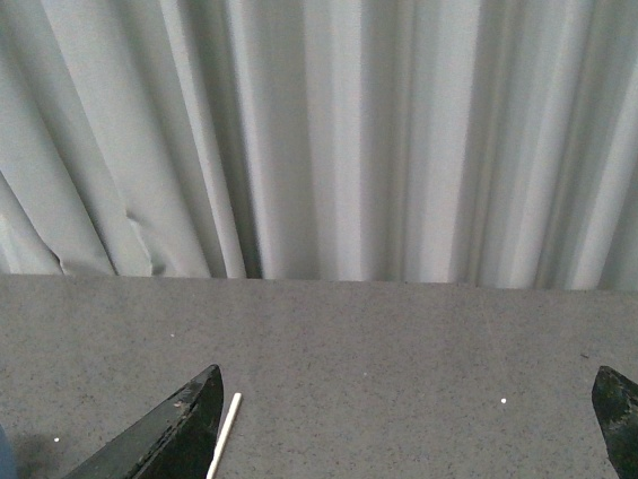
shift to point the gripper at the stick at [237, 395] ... 142 mm left, 282 mm down
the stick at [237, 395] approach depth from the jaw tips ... 276 mm
